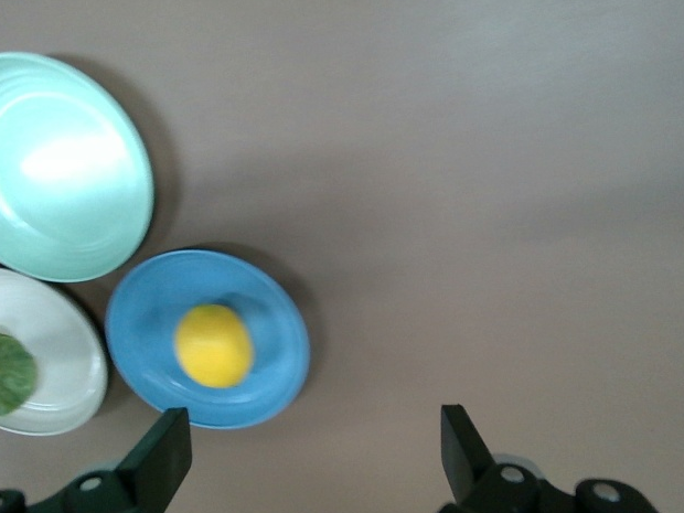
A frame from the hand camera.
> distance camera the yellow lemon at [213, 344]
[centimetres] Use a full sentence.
In this image, the depth of the yellow lemon at [213, 344] is roughly 37 centimetres.
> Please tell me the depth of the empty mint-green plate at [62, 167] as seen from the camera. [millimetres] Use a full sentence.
The empty mint-green plate at [62, 167] appears at a camera distance of 386 millimetres.
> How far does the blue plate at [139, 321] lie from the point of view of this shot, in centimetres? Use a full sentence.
The camera sees the blue plate at [139, 321] at a depth of 43 centimetres.
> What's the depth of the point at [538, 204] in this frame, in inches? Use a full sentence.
The range from the camera to the point at [538, 204] is 14 inches.
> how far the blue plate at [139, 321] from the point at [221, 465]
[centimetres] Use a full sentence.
A straight line from the blue plate at [139, 321] to the point at [221, 465] would be 20 centimetres long.
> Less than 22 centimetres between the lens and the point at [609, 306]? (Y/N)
N.
